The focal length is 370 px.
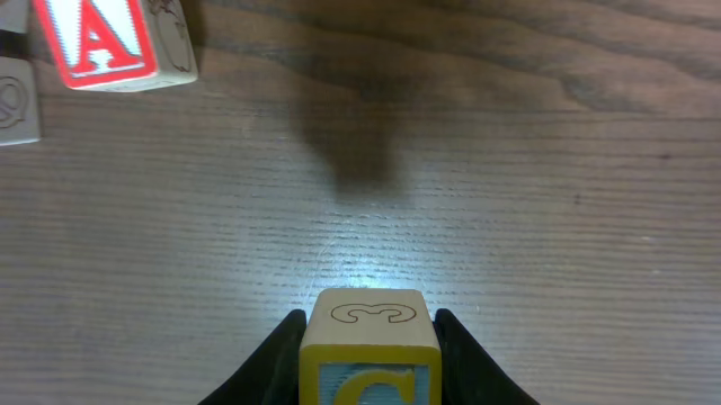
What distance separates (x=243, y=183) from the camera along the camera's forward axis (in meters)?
0.148

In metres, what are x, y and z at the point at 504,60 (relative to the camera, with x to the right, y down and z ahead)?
(0.053, -0.054, 0.137)

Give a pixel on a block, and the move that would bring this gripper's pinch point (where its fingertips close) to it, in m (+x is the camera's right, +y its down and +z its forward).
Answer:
(107, 39), offset (-0.073, -0.081, 0.010)

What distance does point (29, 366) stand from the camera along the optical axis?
0.170 metres

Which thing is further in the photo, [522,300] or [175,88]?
[522,300]

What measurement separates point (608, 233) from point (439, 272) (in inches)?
2.95

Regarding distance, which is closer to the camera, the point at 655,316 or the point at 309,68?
the point at 309,68

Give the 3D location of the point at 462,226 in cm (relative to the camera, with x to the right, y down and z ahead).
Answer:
(4.2, 1.0, 15.5)

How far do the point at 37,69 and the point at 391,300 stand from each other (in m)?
0.154

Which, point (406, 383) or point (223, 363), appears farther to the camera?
point (223, 363)

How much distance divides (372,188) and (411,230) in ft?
0.081

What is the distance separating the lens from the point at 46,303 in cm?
16.1

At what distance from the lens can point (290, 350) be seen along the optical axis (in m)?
0.075

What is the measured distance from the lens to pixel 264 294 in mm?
162

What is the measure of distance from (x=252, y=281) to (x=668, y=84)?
0.187 m

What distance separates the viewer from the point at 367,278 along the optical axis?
161 millimetres

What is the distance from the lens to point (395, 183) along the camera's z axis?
0.149 metres

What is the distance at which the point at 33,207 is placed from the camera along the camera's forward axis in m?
0.149
